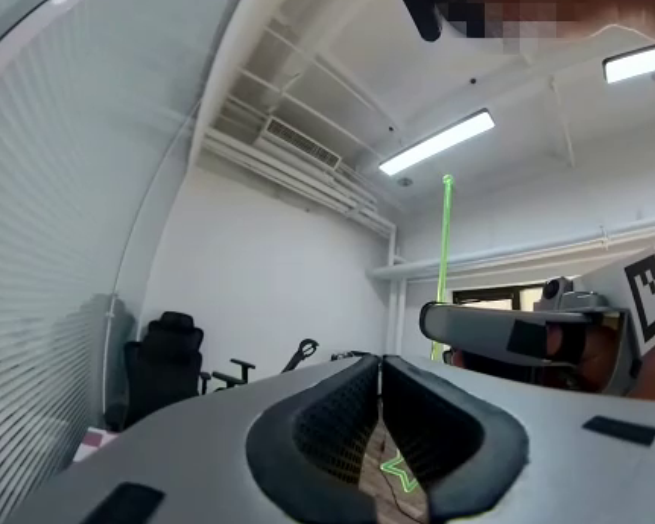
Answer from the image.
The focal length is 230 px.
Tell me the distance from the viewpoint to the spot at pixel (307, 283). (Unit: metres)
The scene depth at the spot at pixel (307, 283) is 3.19 metres.

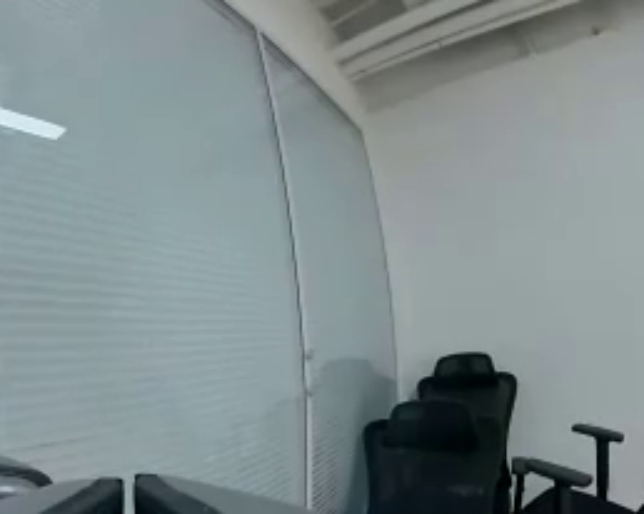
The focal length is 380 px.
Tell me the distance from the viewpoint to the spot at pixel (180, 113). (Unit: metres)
The scene depth at the spot at pixel (180, 113) is 0.86 metres.

